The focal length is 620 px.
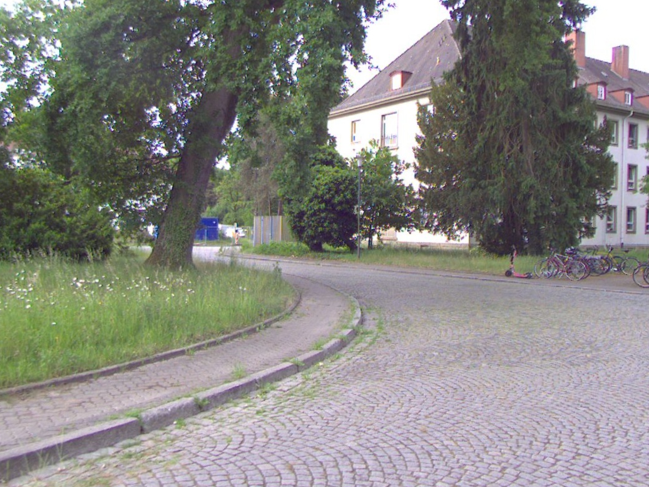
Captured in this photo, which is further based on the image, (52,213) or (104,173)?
(52,213)

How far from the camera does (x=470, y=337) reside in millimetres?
9482

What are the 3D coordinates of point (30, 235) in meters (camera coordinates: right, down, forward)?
(-10.47, -0.27, 21.04)

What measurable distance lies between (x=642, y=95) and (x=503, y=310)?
5514 cm

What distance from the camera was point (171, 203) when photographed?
694 inches

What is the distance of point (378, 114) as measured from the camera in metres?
51.3

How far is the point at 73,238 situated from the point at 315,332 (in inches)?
620

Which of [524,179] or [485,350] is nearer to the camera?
[485,350]

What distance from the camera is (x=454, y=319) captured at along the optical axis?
11207mm

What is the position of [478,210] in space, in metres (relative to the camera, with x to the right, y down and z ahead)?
(7.77, -1.62, 32.33)

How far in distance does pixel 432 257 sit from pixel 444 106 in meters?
9.61

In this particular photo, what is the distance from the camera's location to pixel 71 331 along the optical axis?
6.85 metres

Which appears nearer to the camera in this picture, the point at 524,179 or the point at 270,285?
the point at 270,285

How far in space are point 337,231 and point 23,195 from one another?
1939cm

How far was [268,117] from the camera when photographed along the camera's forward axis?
12.2 metres

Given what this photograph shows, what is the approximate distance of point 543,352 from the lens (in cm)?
842

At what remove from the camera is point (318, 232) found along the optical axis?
3661 cm

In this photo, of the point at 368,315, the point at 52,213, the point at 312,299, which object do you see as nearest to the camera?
the point at 368,315

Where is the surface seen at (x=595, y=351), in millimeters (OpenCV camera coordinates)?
(3491, 1345, 8430)

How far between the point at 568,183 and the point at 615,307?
1804cm

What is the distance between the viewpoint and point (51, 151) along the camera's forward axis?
1489cm

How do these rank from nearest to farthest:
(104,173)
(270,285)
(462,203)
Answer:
(270,285) < (104,173) < (462,203)

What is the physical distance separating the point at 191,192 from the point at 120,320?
34.1 feet
